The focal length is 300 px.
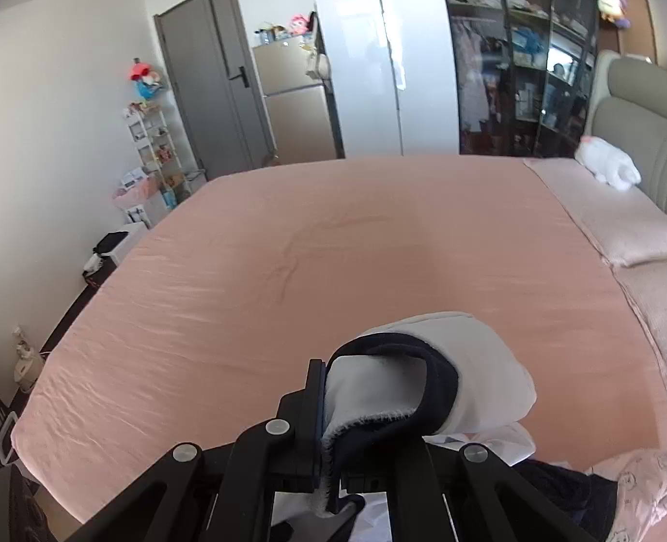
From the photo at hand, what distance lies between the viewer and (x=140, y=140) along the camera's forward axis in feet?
6.247

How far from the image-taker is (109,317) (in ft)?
2.103

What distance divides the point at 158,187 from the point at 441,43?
7.485 feet

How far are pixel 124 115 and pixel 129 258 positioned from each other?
1.802 metres

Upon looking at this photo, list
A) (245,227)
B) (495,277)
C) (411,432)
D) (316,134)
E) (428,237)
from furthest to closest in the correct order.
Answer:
(316,134)
(245,227)
(428,237)
(495,277)
(411,432)

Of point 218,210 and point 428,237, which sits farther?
point 218,210

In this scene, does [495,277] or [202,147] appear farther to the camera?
[202,147]

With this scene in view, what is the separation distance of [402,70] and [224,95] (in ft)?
5.245

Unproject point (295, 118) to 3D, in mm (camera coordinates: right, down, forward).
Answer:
(-266, -1086, 1898)

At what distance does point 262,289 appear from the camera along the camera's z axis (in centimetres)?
62.9

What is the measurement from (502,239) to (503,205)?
0.187m

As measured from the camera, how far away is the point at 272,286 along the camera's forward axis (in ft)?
2.065

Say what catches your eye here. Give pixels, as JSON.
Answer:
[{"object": "quilted pink cover", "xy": [633, 224]}, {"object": "white soft toy", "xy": [610, 164]}, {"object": "grey headboard", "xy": [662, 147]}, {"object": "garment", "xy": [429, 369]}]

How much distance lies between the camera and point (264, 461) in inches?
2.50

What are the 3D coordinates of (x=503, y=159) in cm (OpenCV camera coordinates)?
(70.9, -47.9, 103.4)

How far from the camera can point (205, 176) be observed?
8.918ft

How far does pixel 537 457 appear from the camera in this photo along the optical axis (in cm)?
26.0

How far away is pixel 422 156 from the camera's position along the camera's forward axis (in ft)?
3.753
